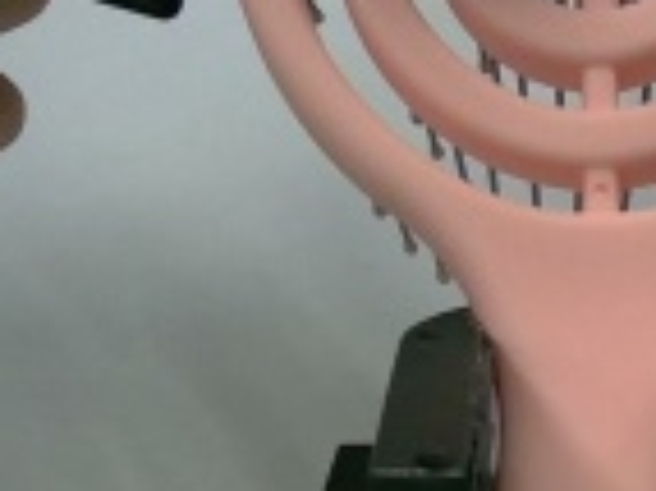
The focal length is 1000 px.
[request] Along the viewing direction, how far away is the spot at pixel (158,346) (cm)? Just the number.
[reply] 26.2
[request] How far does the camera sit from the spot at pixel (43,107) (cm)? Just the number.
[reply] 35.6
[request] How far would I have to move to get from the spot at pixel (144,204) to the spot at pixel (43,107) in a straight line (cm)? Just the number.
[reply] 7.1
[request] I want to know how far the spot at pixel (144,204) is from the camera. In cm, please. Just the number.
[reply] 30.7
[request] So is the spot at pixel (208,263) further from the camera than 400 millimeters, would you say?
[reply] no
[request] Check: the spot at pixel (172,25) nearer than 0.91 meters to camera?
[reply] yes
